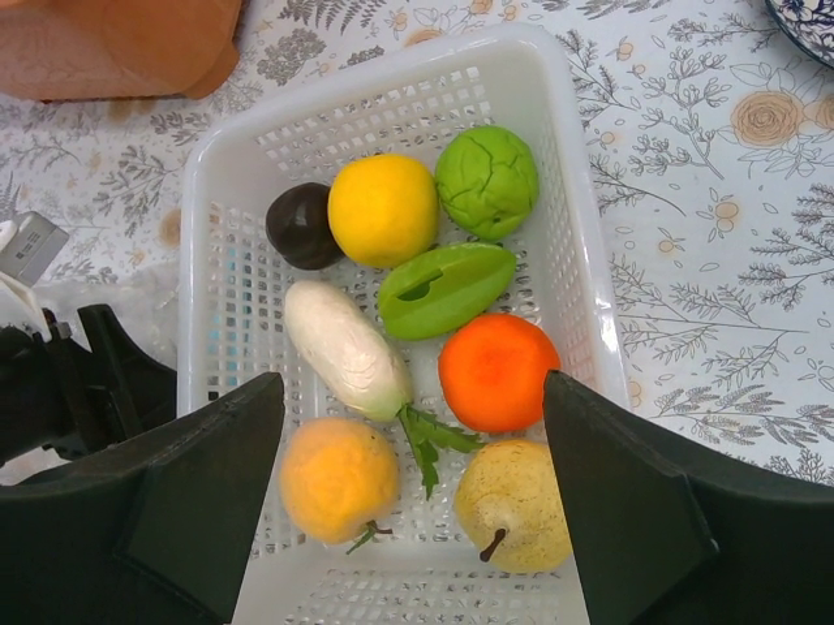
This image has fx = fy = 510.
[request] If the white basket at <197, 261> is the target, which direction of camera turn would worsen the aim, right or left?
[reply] right
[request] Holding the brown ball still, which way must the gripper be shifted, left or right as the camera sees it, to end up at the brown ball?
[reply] left
